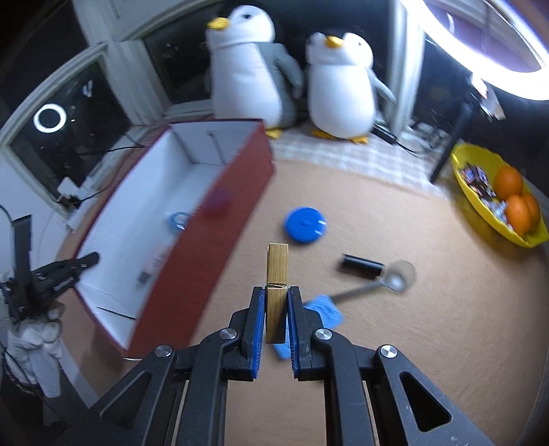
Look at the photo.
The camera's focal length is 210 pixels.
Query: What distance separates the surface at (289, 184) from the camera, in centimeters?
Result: 31.9 cm
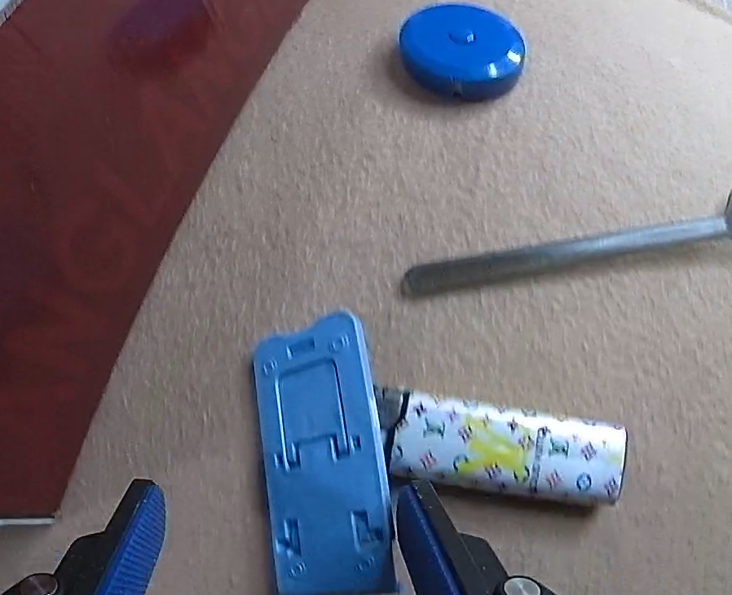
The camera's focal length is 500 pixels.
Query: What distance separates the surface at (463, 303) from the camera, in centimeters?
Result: 15.3 cm
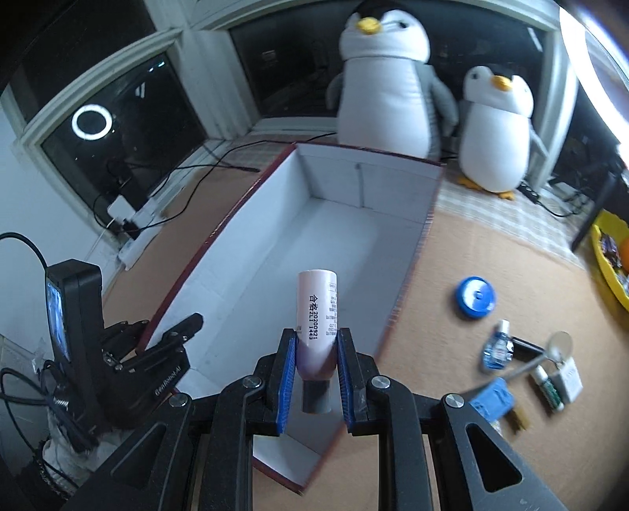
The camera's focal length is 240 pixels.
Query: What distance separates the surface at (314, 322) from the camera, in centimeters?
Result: 11.2 cm
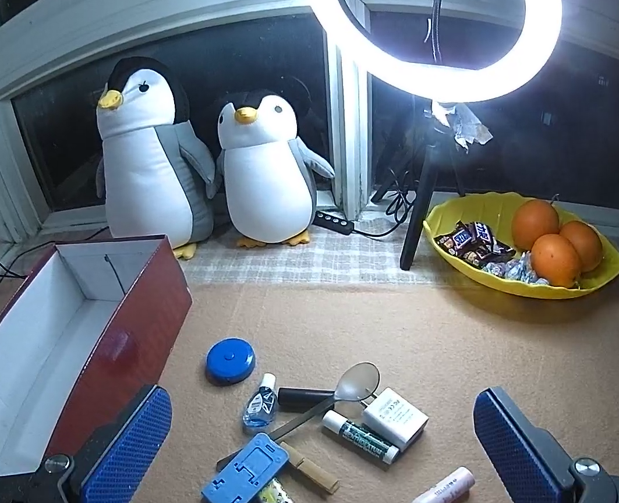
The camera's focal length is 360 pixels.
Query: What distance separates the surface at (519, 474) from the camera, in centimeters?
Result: 6.7 cm
